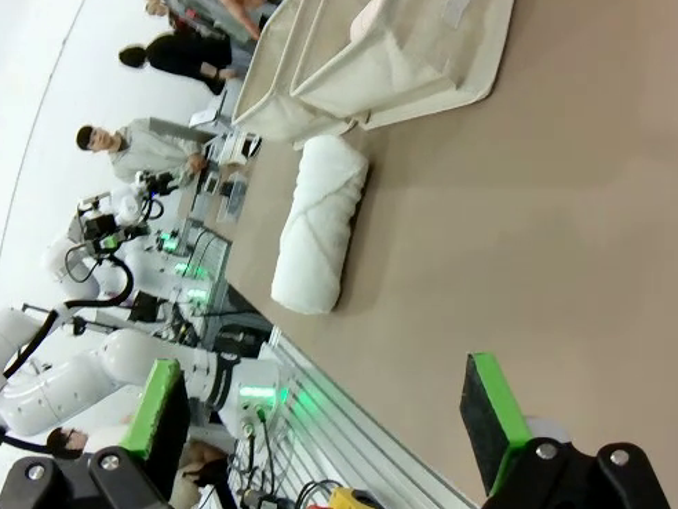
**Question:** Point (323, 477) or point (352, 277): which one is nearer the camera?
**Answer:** Point (352, 277) is the nearer one.

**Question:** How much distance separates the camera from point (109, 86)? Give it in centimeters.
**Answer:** About 449.7 centimetres from the camera.

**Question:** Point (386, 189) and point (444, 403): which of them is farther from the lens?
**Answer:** Point (386, 189).

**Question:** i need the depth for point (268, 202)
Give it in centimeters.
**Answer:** Roughly 103.2 centimetres.

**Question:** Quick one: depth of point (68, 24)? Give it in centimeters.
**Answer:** Maybe 427.2 centimetres.

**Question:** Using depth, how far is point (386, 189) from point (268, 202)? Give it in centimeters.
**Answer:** Looks like 49.9 centimetres.

